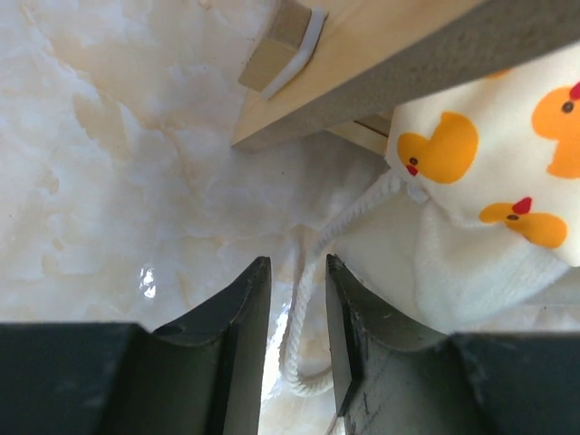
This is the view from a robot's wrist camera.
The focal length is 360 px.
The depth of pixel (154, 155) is 15.0cm.
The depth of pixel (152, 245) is 15.3cm.
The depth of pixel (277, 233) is 17.0cm.
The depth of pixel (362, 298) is 9.5cm.
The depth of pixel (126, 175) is 14.7cm.
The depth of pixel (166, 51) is 14.8cm.
